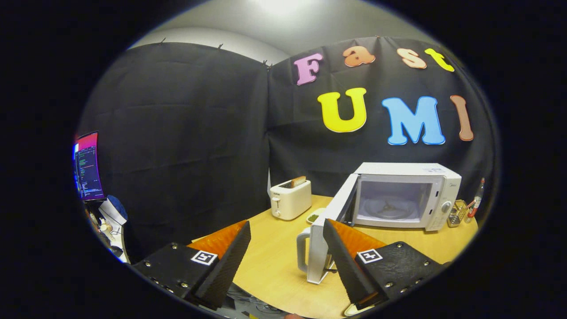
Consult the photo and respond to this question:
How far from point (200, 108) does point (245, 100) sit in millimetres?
348

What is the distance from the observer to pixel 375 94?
63.0cm

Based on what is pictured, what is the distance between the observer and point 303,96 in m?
0.943

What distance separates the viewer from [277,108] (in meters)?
1.081

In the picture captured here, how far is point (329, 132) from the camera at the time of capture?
33.62 inches

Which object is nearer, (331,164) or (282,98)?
(331,164)

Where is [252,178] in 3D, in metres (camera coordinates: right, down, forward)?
(-0.217, 0.151, 1.002)

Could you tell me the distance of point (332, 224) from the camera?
0.125 metres

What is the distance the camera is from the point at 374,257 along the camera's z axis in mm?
54

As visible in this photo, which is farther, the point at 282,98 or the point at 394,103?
the point at 282,98

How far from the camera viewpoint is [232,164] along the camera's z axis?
896mm

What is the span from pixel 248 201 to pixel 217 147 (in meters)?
0.475

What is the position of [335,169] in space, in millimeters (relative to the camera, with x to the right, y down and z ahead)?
(316, 66, 852)

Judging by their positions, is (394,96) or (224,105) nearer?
(394,96)

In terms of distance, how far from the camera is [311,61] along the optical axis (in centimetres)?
86.0

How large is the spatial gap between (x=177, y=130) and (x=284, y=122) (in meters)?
0.734

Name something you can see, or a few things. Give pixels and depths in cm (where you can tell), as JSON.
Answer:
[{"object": "white toaster", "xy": [290, 199], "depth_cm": 57.2}, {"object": "glass turntable", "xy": [390, 210]}, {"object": "curved white door handle", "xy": [303, 253]}, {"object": "slim bottle", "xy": [477, 199]}, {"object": "wire holder", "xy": [456, 215]}, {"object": "small dish", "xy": [315, 216]}]

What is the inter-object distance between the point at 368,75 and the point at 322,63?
0.365m
